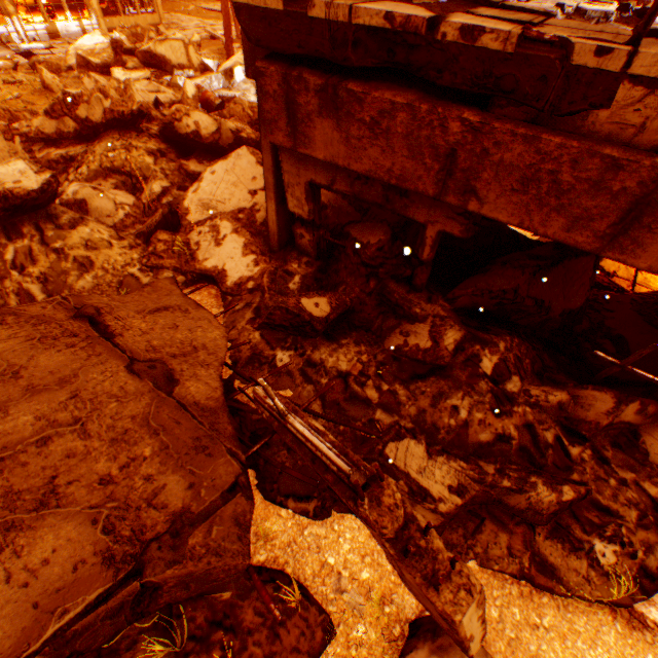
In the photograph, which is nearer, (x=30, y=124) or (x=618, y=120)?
(x=618, y=120)

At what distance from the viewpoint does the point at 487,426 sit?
329 cm

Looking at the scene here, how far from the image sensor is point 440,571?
1.53 metres

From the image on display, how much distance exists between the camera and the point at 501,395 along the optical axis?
344 centimetres

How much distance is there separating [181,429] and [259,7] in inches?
125

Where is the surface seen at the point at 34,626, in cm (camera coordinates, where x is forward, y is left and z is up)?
(127, 113, -115)

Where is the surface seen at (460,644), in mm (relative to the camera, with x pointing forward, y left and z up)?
(1803, -718, -1727)

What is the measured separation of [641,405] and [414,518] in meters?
3.16

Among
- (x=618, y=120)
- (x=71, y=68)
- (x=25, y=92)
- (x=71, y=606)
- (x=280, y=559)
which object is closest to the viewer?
(x=71, y=606)

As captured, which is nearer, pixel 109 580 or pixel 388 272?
pixel 109 580

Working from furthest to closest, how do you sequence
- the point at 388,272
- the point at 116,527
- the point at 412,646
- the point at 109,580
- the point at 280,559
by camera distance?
the point at 388,272 > the point at 280,559 > the point at 412,646 > the point at 116,527 > the point at 109,580

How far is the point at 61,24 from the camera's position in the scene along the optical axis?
66.8ft

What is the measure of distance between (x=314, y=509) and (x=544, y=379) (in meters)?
3.01

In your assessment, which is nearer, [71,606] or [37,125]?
[71,606]

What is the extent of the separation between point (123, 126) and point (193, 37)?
11992 mm

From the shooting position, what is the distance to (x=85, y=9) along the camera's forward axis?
86.6 feet

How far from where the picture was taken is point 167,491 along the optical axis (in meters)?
1.87

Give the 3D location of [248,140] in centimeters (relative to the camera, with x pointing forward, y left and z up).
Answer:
(716, 176, 411)

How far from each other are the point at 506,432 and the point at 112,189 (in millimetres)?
6888

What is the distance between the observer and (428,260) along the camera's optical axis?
137 inches

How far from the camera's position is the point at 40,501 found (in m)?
1.63

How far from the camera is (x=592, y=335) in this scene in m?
4.14

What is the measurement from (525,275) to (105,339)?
403 cm
